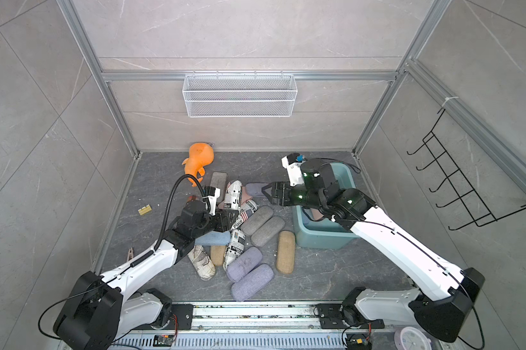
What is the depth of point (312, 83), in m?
0.984
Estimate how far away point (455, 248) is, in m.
0.725
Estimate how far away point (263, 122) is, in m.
1.132
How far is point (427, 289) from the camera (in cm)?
42.0
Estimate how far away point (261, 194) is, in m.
1.006
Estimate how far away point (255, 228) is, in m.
0.915
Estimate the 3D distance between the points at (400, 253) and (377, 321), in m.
0.464
